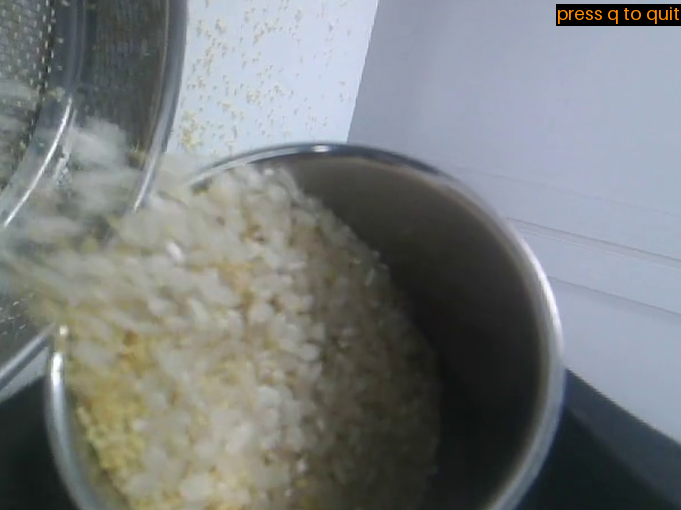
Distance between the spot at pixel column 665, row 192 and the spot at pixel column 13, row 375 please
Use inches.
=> 34.9in.
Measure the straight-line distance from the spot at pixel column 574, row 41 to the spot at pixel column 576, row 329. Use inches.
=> 17.5in.
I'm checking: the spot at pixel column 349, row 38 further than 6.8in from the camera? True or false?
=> True.
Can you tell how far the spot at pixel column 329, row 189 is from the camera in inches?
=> 3.9in.
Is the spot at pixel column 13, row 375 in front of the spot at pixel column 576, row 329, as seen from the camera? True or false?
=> True.
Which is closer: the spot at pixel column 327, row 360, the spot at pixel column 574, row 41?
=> The spot at pixel column 327, row 360.
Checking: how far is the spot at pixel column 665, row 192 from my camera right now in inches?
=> 32.5in.
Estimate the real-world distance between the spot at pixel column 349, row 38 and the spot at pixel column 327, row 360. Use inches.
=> 14.9in.
